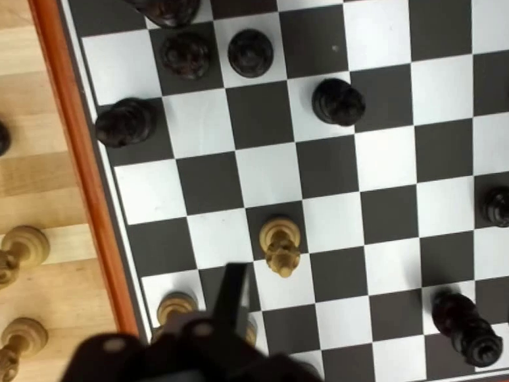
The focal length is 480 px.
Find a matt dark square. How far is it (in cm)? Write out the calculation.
Position in the image: (210, 180)
Edges: (205, 155), (214, 211)
Size in the image = √((214 - 205)² + (211 - 155)²) = 57 px
Actual size ≈ 3.8 cm
Depth = focal length · actual size / size in the image = 480 · 3.8 / 57 = 32.0 cm
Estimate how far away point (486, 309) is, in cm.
36.7
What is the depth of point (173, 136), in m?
0.312
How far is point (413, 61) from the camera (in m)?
0.306
